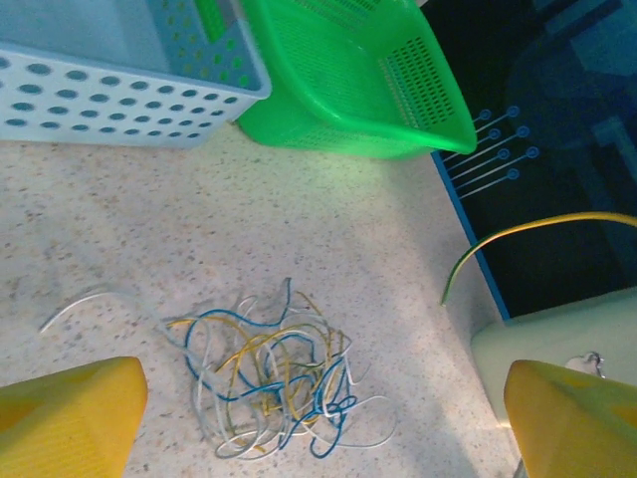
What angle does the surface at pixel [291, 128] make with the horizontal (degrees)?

approx. 70 deg

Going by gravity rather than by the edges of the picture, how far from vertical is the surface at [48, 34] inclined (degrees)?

approx. 89 deg

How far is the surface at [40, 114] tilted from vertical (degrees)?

approx. 4 deg

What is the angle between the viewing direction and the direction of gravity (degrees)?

approx. 51 deg

